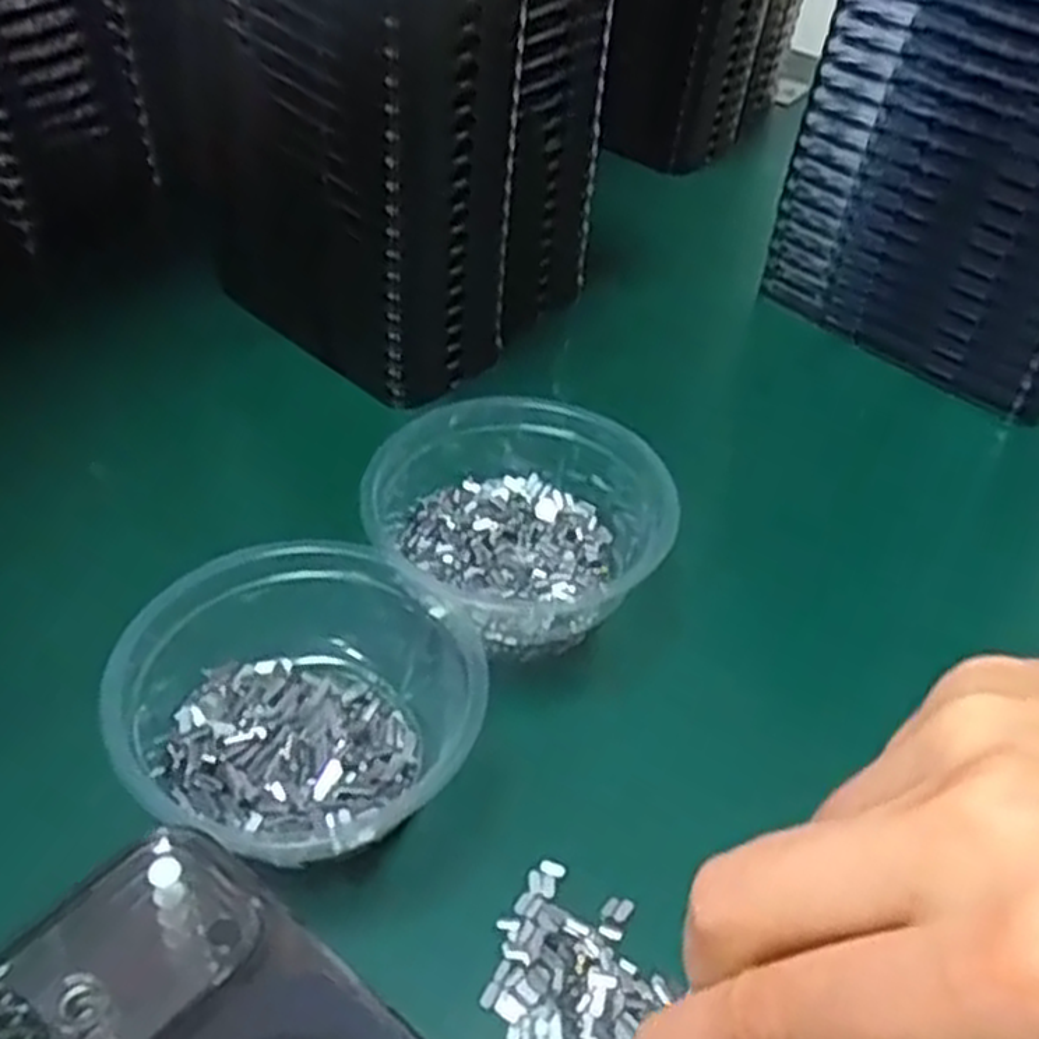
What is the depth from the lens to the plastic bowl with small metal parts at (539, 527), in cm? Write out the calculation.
Edges: (415, 417), (620, 604)
Physical size across the view ≈ 10.5 cm
Size in the image = √((620 - 415)² + (604 - 417)²) = 277 px
Focal length ≈ 1090 px
Depth = focal length × physical size / size in the image = 1090 × 10.5 / 277 = 41.3 cm
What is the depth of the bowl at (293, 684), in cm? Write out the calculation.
Edges: (100, 704), (487, 704)
Physical size across the view ≈ 12.4 cm
Size in the image = 487 - 100 = 387 px
Depth = focal length × physical size / size in the image = 1090 × 12.4 / 387 = 34.9 cm
